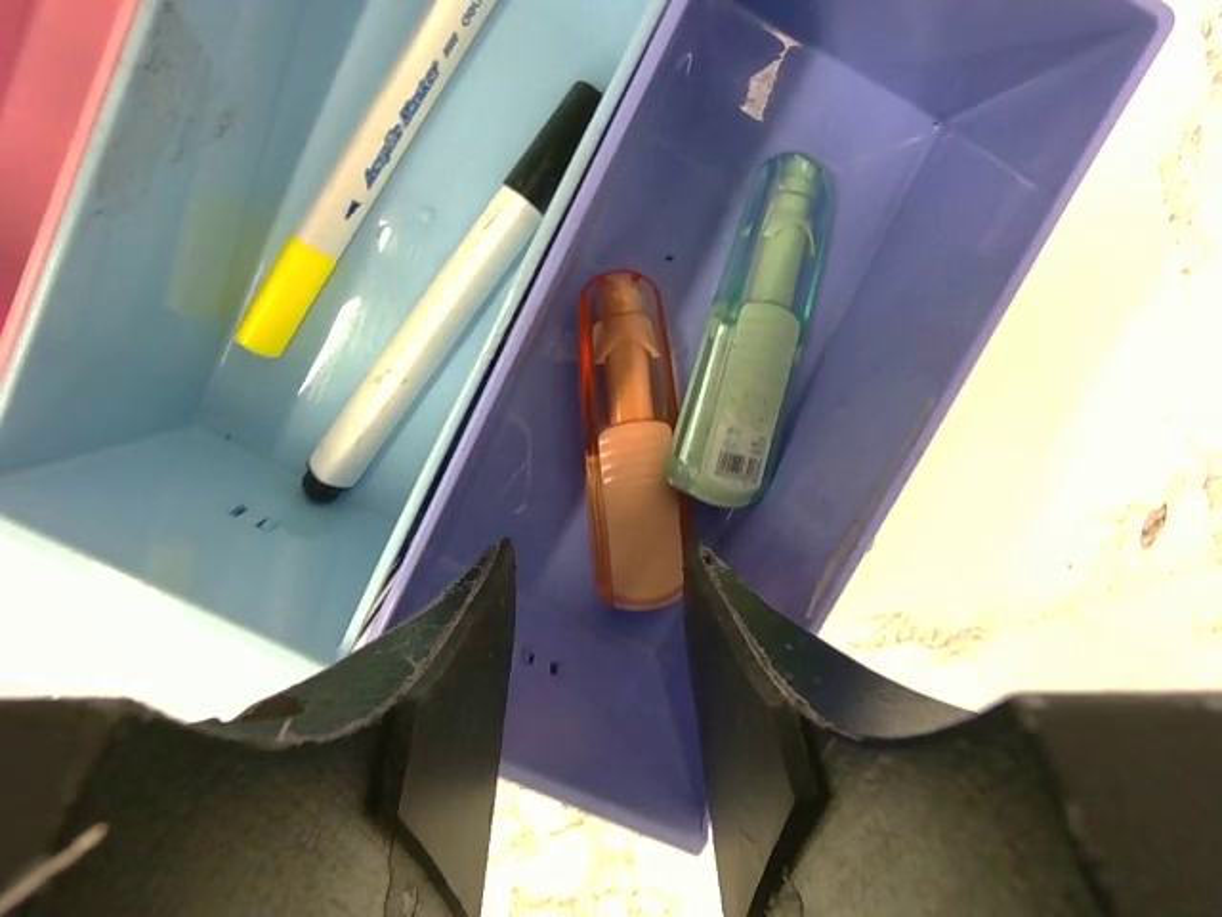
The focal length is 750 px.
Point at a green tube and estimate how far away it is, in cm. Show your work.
Location: (749, 363)
Edge pixels: (710, 505), (799, 153)
Apparent size = √((799 - 710)² + (505 - 153)²) = 363 px
True size ≈ 8.6 cm
Distance from the camera = focal length · true size / apparent size = 750 · 8.6 / 363 = 17.8 cm
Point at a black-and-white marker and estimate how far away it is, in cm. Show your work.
Location: (449, 287)
Edge pixels: (313, 497), (600, 92)
Apparent size = √((600 - 313)² + (497 - 92)²) = 496 px
True size ≈ 12.4 cm
Distance from the camera = focal length · true size / apparent size = 750 · 12.4 / 496 = 18.8 cm
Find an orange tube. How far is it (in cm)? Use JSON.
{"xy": [636, 459], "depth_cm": 18.4}
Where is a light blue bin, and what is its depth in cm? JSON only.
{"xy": [153, 306], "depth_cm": 15.5}
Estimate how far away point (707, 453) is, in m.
0.180
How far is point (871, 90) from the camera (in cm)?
18.2
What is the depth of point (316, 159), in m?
0.187
